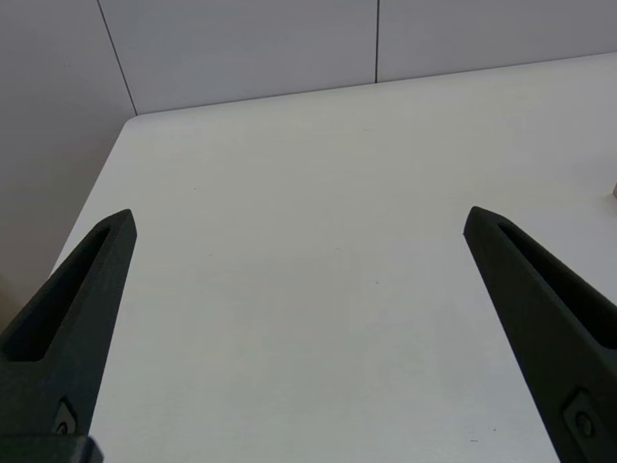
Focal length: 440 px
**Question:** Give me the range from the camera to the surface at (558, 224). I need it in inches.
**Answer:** ~17 inches

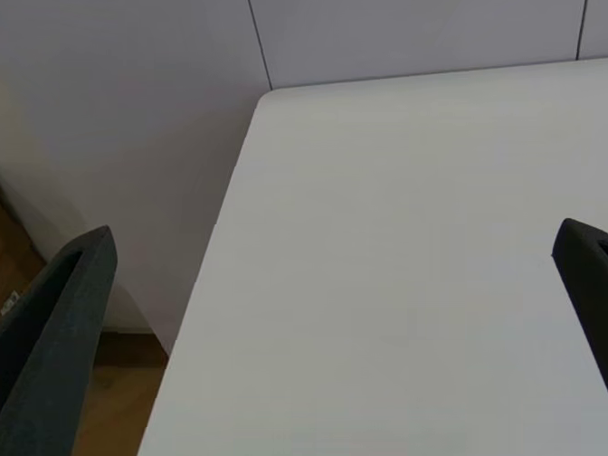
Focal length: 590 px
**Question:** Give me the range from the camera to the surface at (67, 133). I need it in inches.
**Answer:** ~38 inches

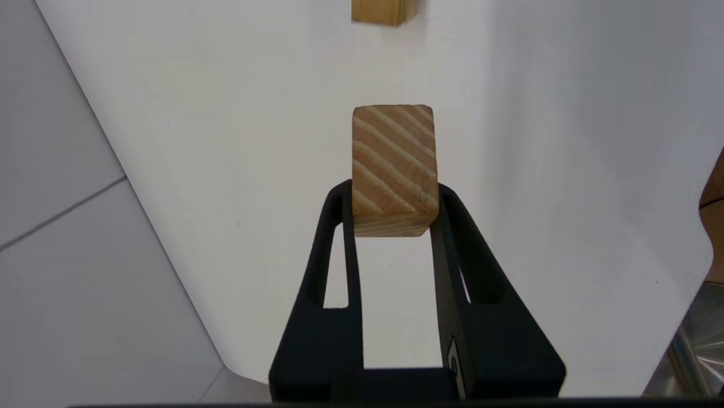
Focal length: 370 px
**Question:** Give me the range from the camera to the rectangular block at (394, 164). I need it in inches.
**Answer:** ~4 inches

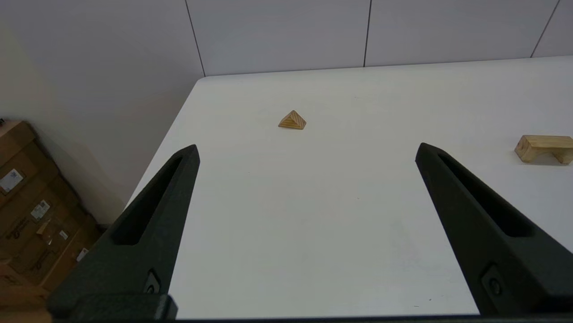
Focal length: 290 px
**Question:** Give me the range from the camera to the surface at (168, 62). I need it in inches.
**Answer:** ~28 inches

